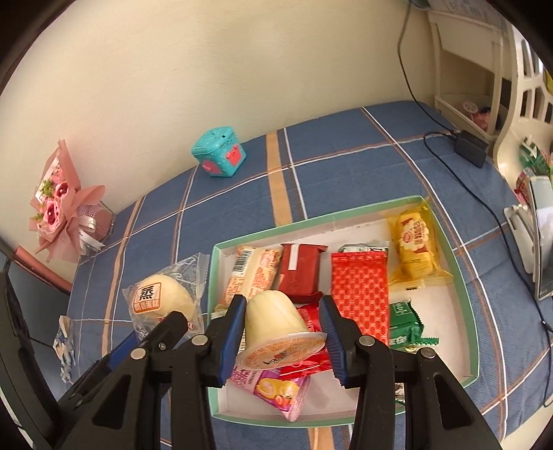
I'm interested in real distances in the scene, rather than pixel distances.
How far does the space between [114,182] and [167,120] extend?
293 millimetres

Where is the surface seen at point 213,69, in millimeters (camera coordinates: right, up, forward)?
(-151, 390, 338)

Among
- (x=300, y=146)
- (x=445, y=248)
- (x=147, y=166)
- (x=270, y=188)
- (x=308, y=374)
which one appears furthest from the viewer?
(x=147, y=166)

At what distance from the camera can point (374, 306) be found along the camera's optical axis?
0.169m

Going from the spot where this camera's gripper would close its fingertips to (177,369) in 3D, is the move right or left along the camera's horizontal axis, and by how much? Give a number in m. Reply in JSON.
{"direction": "left", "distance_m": 0.037}

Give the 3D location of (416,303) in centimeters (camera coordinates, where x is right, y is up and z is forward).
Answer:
(15.1, -6.6, 19.5)

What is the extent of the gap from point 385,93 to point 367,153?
0.866ft

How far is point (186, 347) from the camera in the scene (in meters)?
0.070

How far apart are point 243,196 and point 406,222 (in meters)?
0.264

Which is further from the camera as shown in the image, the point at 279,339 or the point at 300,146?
the point at 300,146

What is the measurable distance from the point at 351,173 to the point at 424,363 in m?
0.306

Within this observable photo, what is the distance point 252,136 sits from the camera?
1.598 ft

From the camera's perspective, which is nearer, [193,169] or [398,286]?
[398,286]

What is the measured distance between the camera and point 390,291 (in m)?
0.200

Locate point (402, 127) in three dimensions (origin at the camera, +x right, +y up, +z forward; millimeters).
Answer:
(252, 240, 336)

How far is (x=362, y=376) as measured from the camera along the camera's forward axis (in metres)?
0.062

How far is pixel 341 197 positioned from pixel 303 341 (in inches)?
9.66

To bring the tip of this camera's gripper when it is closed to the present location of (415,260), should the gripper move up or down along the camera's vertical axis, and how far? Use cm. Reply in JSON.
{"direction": "up", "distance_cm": 2.1}

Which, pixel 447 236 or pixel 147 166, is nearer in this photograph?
pixel 447 236

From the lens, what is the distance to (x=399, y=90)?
1.246ft

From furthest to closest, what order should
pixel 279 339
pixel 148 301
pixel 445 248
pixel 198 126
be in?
1. pixel 198 126
2. pixel 445 248
3. pixel 148 301
4. pixel 279 339

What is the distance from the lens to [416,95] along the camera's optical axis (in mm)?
378

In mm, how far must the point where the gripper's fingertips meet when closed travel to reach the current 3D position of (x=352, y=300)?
83

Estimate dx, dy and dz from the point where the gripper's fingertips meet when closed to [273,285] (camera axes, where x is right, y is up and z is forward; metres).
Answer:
(-0.009, -0.013, 0.119)

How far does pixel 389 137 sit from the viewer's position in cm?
33.0

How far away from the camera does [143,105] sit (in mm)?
366

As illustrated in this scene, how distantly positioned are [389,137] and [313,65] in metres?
0.242
